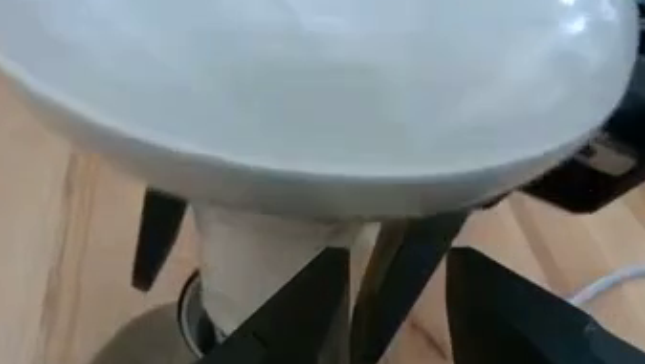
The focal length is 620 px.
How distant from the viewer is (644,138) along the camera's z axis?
153 millimetres

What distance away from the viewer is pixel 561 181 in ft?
0.606

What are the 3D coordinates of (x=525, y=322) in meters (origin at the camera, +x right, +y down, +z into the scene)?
(0.024, 0.017, 0.074)

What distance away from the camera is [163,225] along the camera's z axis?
13.2 centimetres

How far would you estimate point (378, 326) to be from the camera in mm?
130

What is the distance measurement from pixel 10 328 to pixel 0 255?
0.107 ft

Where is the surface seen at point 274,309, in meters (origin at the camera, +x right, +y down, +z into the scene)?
(-0.006, 0.016, 0.078)

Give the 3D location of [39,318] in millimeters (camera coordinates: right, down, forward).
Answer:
(-100, 48, 223)

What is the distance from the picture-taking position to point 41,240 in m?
0.246

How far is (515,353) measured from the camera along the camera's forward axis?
7.5 centimetres

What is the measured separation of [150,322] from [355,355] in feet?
0.409

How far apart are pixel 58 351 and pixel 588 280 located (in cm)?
24.0

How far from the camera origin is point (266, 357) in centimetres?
6.6

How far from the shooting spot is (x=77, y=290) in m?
0.235

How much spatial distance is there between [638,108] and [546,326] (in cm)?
9.5

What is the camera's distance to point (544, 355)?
67mm
